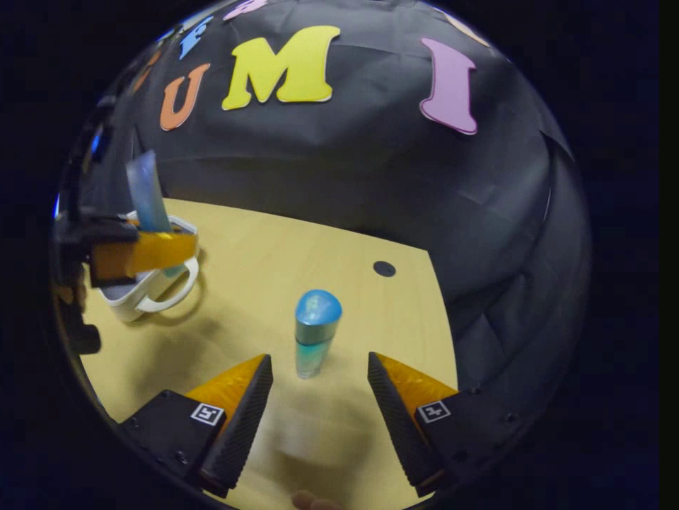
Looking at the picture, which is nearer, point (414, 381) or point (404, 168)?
point (414, 381)

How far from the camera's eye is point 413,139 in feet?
1.671

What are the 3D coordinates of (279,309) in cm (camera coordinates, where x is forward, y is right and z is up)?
(38.4, -10.5, -10.6)

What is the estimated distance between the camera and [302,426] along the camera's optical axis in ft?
0.682

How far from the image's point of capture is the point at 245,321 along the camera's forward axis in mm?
345

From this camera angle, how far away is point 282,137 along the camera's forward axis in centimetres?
55.0

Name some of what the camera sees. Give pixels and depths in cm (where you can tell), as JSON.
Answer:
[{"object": "tube", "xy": [149, 191]}, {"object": "suitcase", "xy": [149, 293], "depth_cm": 28.0}, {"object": "bottle", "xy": [315, 331]}]

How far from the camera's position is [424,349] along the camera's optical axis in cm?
35.1

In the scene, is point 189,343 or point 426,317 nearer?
point 189,343

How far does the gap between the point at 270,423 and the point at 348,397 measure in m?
0.113

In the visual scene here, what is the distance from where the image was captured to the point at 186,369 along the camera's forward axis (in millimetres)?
235

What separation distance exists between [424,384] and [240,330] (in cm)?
31.2

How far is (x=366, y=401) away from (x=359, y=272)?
1.026 feet

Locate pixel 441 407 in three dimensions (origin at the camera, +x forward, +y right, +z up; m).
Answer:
(0.067, 0.044, -0.068)

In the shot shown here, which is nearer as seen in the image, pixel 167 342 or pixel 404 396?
pixel 404 396

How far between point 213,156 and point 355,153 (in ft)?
1.434

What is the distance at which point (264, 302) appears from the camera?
1.288 ft

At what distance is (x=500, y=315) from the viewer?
74.7 centimetres
